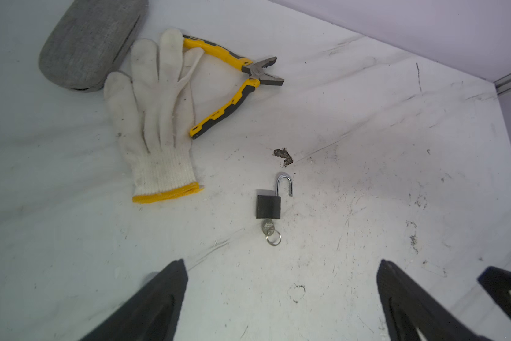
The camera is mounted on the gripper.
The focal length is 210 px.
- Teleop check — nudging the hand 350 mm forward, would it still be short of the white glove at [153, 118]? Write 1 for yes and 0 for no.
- 0
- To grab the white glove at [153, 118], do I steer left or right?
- Left, judging by the image.
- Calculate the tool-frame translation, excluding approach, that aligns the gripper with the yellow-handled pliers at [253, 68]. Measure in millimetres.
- You'd move 42 mm left and 59 mm up.
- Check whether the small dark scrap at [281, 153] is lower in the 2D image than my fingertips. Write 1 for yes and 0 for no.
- 0.
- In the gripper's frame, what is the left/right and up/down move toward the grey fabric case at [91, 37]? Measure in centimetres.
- Go 21.4 cm left and 9.6 cm up.
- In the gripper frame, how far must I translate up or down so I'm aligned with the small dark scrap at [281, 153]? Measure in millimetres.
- Move 46 mm down.
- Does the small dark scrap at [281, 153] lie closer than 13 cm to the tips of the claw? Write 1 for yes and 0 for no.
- 0
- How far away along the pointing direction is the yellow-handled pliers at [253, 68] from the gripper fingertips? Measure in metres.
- Approx. 0.272 m.
